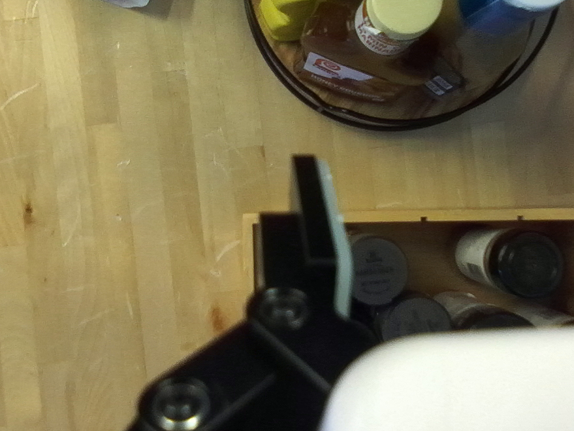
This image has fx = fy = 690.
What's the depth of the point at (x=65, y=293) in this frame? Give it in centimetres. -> 53.9 cm or so.
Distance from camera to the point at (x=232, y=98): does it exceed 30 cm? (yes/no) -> yes
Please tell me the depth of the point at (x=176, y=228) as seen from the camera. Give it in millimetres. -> I'd estimate 545 mm.
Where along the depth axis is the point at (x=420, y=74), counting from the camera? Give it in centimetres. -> It's 42.7 cm away.
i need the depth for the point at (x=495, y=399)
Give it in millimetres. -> 85 mm from the camera.
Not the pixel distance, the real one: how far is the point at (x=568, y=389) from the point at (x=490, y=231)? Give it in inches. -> About 16.3 in apart.
